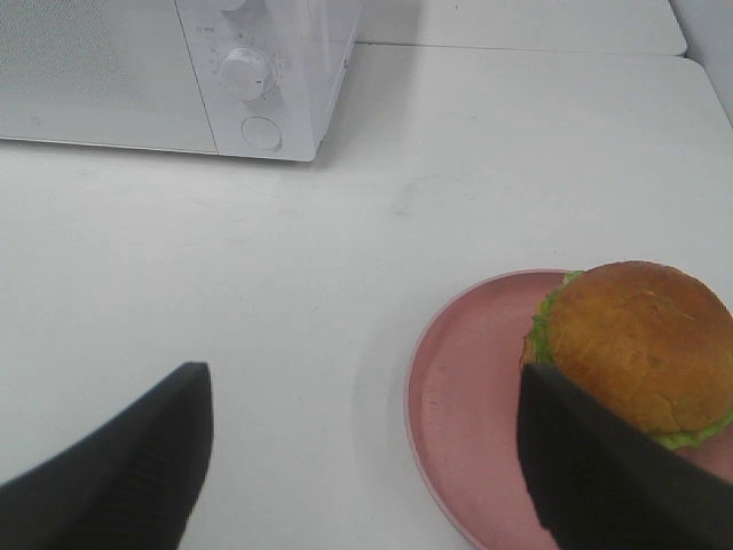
> How far from the point at (20, 38) is the pink plate near (470, 401)?
45.6cm
> Work out how far the burger near (636, 345) is from the camera's viewpoint.
29.8cm
> please estimate depth for the point at (147, 380)
40.3cm
> Please report the distance between the lens and the pink plate near (470, 401).
38.0cm
> The point at (460, 309) vs the point at (123, 471), which is nearer the lens?
the point at (123, 471)
> Tell me the distance between the point at (709, 479) and the burger near (636, 345).
24.0cm
